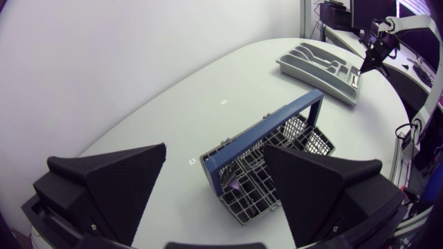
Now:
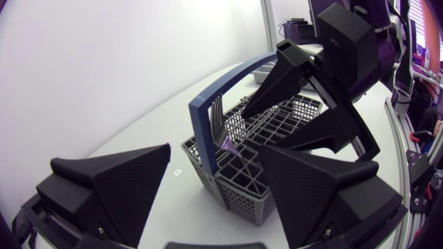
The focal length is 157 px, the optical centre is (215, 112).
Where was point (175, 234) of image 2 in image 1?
[182, 219]
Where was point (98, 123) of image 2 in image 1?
[119, 100]
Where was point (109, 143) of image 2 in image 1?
[129, 118]
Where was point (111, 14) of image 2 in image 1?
out of view
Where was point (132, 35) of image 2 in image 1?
[153, 11]
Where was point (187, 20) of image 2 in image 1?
out of view
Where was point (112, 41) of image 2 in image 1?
[131, 19]
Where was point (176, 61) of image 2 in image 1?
[201, 36]
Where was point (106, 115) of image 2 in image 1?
[128, 92]
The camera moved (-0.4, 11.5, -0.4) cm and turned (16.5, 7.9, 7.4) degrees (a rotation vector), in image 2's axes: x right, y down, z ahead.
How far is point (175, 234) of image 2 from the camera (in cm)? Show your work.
Same point in image 1: (182, 219)
Lens distortion: too large to triangulate
Estimated depth ≈ 20.7 cm
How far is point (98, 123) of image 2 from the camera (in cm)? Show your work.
Same point in image 1: (119, 100)
Lens distortion: too large to triangulate
Estimated depth ≈ 49.3 cm
